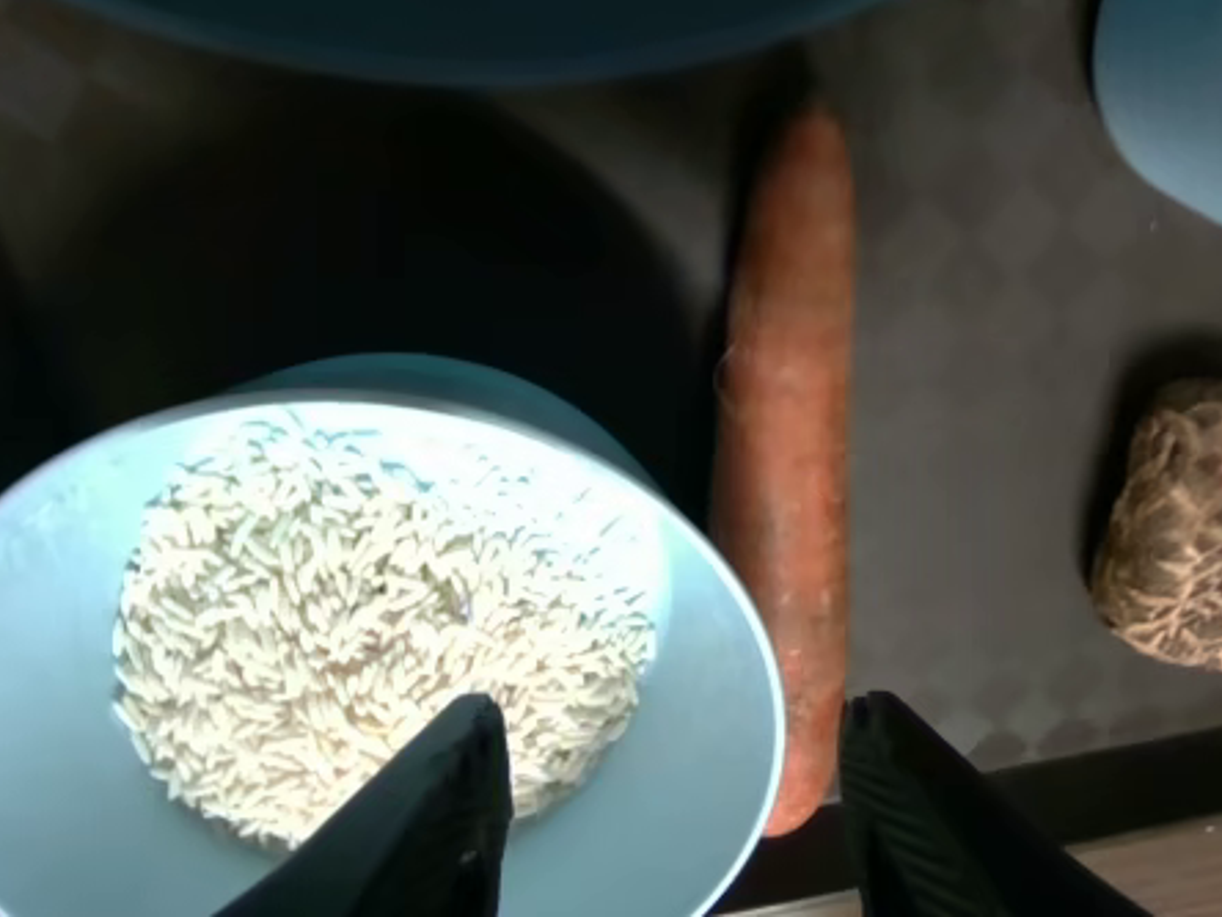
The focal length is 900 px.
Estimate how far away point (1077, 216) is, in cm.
15.5
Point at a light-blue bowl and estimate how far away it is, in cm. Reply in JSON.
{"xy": [67, 838], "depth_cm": 13.8}
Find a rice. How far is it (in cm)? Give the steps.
Position in the image: (353, 590)
Edge pixels: (121, 600), (635, 700)
Apparent span = sqrt((635 - 121)^2 + (700 - 600)^2) = 524 px
Physical span: about 9.2 cm
Distance from the camera = focal length * physical span / apparent span = 900 * 9.2 / 524 = 15.8 cm
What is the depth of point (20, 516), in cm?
11.0
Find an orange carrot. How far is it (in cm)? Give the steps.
Position in the image: (788, 362)
Edge pixels: (717, 469), (843, 471)
Apparent span = sqrt((843 - 717)^2 + (471 - 469)^2) = 126 px
Physical span: about 2.1 cm
Distance from the camera = focal length * physical span / apparent span = 900 * 2.1 / 126 = 15.0 cm
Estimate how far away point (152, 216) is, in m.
0.137
